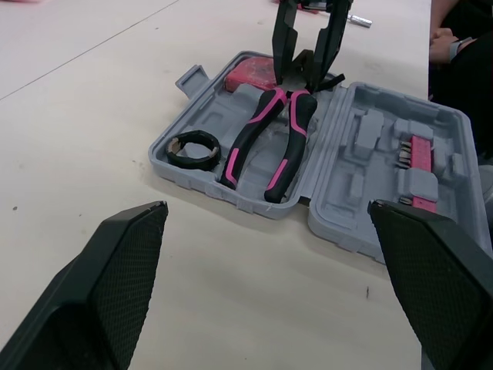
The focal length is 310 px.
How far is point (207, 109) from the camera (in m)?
0.285
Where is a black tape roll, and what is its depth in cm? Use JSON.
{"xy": [201, 138], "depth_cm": 25.2}
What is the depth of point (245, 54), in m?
0.347
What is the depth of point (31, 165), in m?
0.240
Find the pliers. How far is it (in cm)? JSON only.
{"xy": [273, 102], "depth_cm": 25.1}
